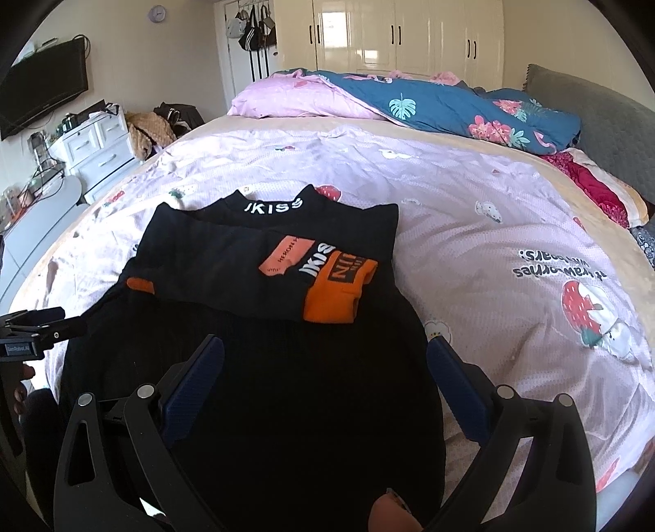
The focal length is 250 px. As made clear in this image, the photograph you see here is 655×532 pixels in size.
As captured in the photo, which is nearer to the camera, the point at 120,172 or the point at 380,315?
the point at 380,315

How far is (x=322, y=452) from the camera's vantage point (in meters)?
0.139

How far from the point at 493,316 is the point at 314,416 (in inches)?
8.16

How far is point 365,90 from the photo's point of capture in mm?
884

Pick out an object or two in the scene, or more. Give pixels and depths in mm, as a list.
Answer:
- blue floral quilt (463, 107): 723 mm

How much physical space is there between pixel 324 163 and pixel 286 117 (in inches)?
29.11

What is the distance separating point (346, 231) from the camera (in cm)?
32.4

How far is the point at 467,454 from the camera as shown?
0.402 ft

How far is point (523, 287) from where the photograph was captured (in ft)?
0.822

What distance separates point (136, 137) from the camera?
119.1 cm

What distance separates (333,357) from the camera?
0.650 feet

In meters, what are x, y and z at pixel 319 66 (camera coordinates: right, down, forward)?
(-0.059, -2.076, 1.970)

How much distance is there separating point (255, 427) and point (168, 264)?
246 millimetres

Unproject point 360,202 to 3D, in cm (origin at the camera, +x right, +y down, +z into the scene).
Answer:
(5.7, -10.8, 39.8)

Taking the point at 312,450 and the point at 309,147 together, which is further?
the point at 309,147

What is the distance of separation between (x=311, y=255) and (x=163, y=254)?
215 millimetres

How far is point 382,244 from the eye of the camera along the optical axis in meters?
0.289

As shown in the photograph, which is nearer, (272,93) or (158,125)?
(272,93)
